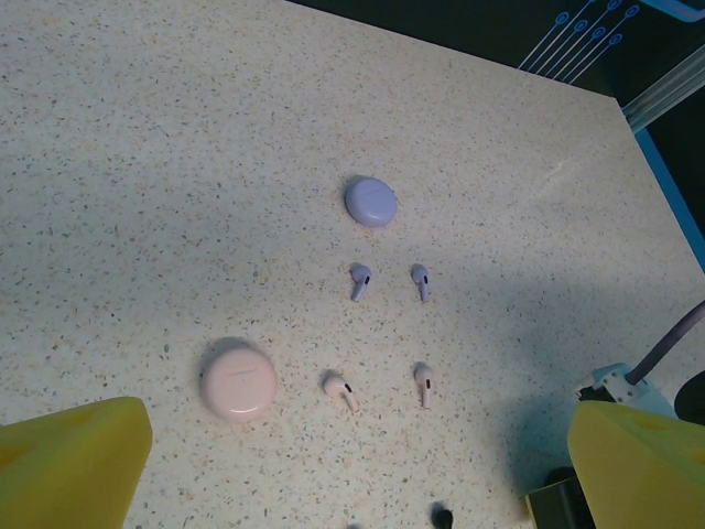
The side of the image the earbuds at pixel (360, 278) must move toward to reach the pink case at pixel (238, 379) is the left.
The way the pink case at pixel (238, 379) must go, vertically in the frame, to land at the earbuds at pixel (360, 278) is up.
